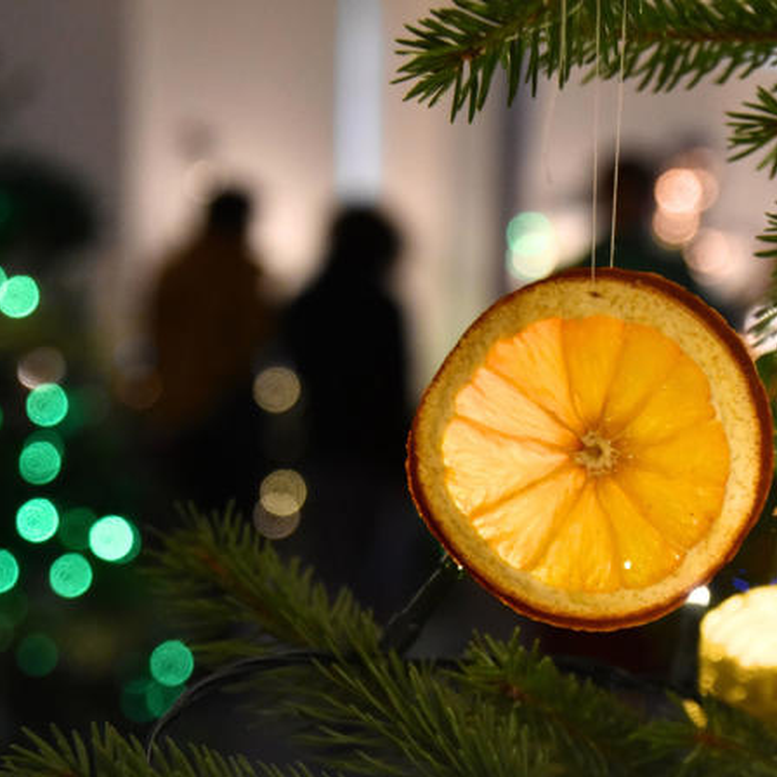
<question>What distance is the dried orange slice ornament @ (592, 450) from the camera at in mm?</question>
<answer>333 mm.</answer>
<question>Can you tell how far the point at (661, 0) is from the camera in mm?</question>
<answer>357 mm.</answer>
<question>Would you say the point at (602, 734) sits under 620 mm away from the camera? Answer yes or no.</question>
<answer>Yes.</answer>
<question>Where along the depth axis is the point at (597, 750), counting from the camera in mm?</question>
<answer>354 mm.</answer>
